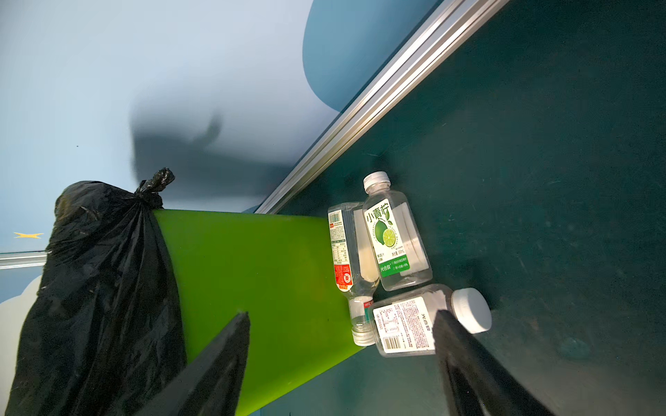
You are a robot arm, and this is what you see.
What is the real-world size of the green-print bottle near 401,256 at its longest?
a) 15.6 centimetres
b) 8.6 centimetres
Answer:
a
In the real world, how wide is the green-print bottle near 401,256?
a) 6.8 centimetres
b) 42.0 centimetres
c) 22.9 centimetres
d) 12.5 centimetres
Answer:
a
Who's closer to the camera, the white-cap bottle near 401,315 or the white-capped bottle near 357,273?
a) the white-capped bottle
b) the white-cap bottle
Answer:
b
